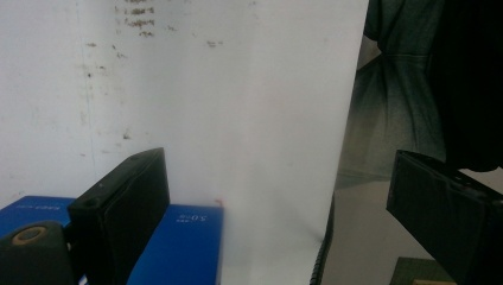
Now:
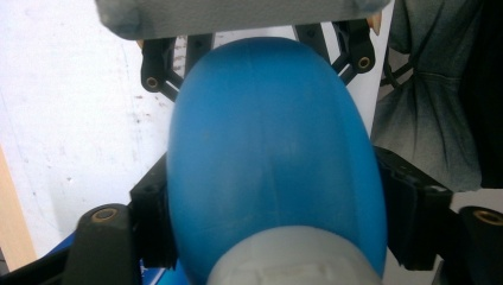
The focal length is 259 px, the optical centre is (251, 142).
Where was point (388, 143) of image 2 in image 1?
[360, 122]
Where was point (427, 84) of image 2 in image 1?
[396, 65]
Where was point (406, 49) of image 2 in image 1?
[376, 31]
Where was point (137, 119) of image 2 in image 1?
[87, 72]
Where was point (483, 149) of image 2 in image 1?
[448, 125]
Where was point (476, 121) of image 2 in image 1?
[442, 97]
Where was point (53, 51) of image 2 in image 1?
out of view
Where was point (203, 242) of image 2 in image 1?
moved
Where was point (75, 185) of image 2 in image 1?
[0, 157]
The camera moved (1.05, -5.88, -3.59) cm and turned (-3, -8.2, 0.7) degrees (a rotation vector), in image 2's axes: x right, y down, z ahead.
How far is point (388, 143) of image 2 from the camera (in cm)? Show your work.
Match in image 1: (360, 122)
Lens distortion: small
With the camera's turn undone = (360, 122) rotated by (3, 8.2, -0.7) degrees = (407, 105)
Parallax in y = 105 - 143 = -38 px
Pixels from centre = 105 - 142 = -37 px
Depth = (focal length × move down - pixels from centre × move ahead) / parallax = (259 × (-5.88) - (-37) × (-3.59)) / (-38) = (-1522.92 - 132.83) / (-38) = -1655.75 / (-38) = 43.6 cm
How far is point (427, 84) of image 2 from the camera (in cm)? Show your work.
Match in image 1: (396, 65)
Lens distortion: small
With the camera's turn undone = (396, 65) rotated by (3, 8.2, -0.7) degrees = (452, 39)
Parallax in y = 39 - 84 = -45 px
Pixels from centre = 39 - 142 = -103 px
Depth = (focal length × move down - pixels from centre × move ahead) / parallax = (259 × (-5.88) - (-103) × (-3.59)) / (-45) = (-1522.92 - 369.77) / (-45) = -1892.69 / (-45) = 42.1 cm
